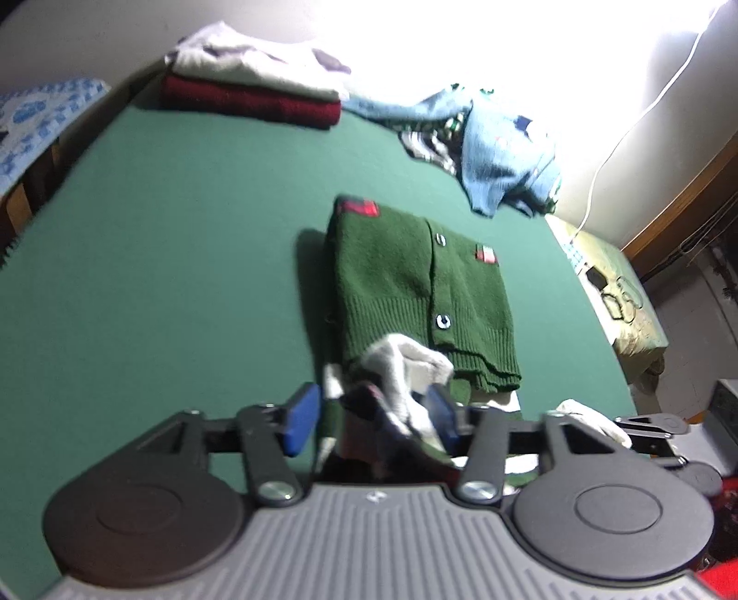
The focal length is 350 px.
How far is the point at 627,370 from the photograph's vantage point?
3.189 feet

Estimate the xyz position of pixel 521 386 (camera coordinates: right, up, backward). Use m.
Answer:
(0.153, -0.085, -0.344)

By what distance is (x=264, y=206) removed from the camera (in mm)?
336

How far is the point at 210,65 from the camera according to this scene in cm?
33.4

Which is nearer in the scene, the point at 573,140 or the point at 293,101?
the point at 293,101

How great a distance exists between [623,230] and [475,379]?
134.2 centimetres

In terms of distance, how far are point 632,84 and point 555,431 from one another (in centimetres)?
103.6

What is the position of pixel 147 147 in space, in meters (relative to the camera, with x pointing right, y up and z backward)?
(-0.279, 0.191, -0.310)

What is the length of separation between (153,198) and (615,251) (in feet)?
4.92

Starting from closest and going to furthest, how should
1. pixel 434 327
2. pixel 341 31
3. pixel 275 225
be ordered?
pixel 434 327
pixel 275 225
pixel 341 31

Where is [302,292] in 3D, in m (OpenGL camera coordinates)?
(-0.068, 0.013, -0.298)

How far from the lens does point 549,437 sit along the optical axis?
0.08 metres

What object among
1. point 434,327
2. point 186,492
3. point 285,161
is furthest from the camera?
point 285,161

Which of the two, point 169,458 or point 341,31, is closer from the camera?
point 169,458

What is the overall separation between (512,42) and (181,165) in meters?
0.69

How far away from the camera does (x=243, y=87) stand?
14.97 inches

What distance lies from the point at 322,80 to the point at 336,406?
0.44 metres

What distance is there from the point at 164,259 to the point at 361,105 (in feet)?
1.55

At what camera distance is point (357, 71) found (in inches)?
22.40

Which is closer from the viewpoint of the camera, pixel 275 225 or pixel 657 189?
pixel 275 225

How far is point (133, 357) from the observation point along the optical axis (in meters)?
0.20

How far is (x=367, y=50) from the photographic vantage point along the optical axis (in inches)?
21.02

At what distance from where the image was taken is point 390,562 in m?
0.04
